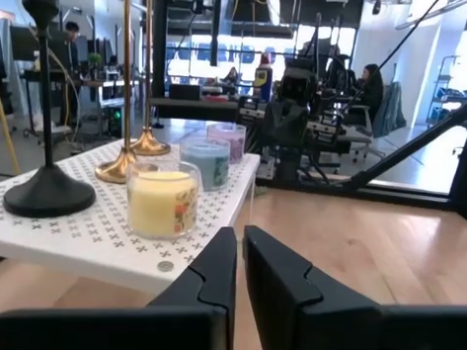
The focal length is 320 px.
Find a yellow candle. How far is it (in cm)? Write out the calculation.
Position in the image: (162, 191)
Opposite edges: (128, 204), (195, 204)
Size in the image = 195 - 128 = 67 px
Actual size ≈ 4.5 cm
Depth = focal length × actual size / size in the image = 320 × 4.5 / 67 = 21.5 cm
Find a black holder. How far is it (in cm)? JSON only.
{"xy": [52, 196], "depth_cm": 24.0}
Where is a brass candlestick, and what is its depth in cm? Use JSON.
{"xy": [147, 146], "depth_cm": 42.5}
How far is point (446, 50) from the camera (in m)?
3.22
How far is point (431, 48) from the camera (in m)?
3.31
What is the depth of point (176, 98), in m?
1.12
